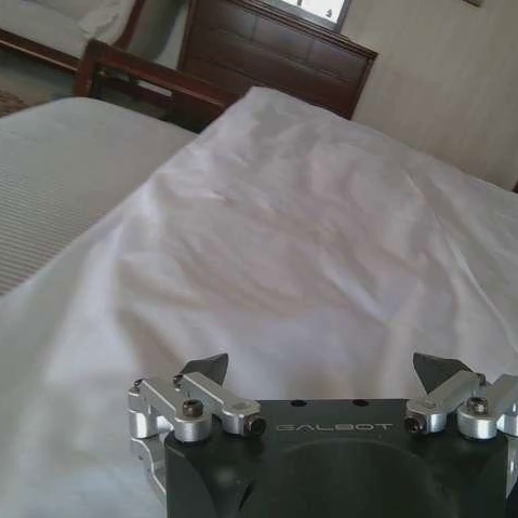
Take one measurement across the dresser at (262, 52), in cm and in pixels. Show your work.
Physical size ≈ 114.3 cm
Opposite edges: (186, 22), (360, 92)
Apparent size = sqrt((360 - 186)^2 + (92 - 22)^2) = 188 px
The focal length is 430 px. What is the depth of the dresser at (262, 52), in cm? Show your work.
Depth = focal length * physical size / apparent size = 430 * 114.3 / 188 = 261.4 cm
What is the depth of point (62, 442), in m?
0.18
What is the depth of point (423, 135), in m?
3.33
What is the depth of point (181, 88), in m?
1.30
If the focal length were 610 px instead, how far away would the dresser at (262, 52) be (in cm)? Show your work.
Depth = focal length * physical size / apparent size = 610 * 114.3 / 188 = 370.9 cm
